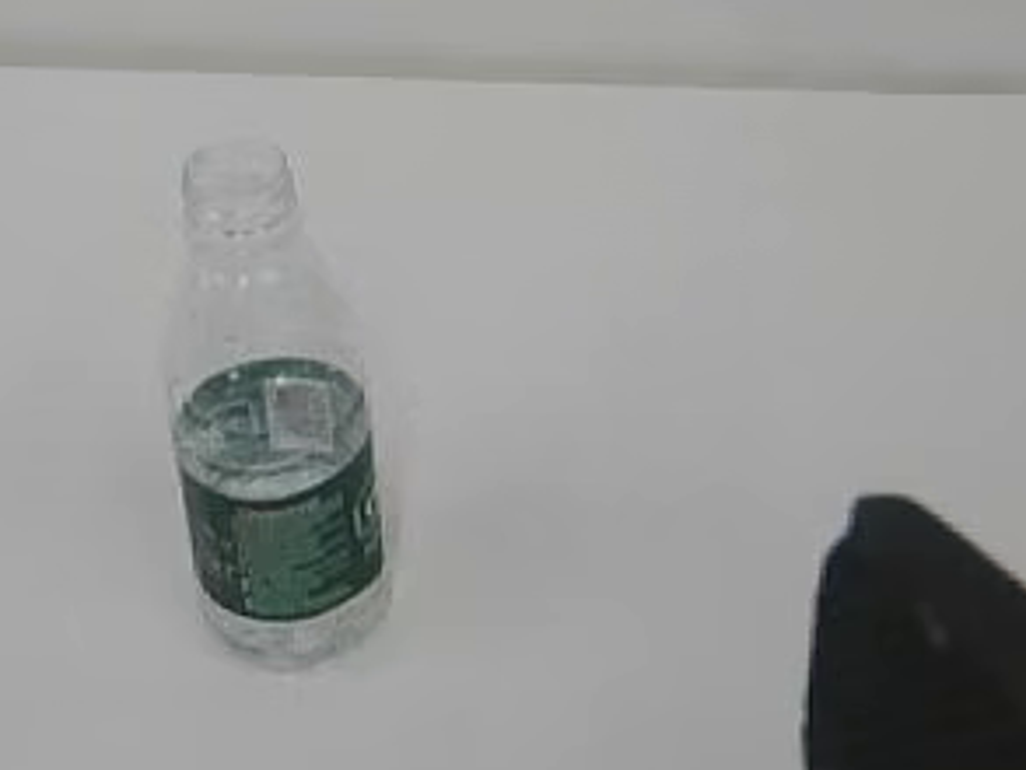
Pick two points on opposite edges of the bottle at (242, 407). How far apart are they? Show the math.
Real size: about 5.5 cm
Opposite edges: (174, 416), (365, 392)
Size in the image = sqrt((365 - 174)^2 + (416 - 392)^2) = 193 px
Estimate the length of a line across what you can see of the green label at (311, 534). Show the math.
Real size: about 5.6 cm
Opposite edges: (193, 555), (380, 522)
Size in the image = sqrt((380 - 193)^2 + (555 - 522)^2) = 190 px
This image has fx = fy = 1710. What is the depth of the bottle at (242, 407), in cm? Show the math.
Depth = focal length * real size / size in the image = 1710 * 5.5 / 193 = 48.7 cm
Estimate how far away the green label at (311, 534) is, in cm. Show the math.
Depth = focal length * real size / size in the image = 1710 * 5.6 / 190 = 50.4 cm
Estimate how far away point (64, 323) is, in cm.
66.3
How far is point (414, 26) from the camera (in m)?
0.79
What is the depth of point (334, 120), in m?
0.76
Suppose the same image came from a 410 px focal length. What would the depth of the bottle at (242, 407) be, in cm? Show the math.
Depth = focal length * real size / size in the image = 410 * 5.5 / 193 = 11.7 cm
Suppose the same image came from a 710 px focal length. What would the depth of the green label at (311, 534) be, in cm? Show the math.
Depth = focal length * real size / size in the image = 710 * 5.6 / 190 = 20.9 cm
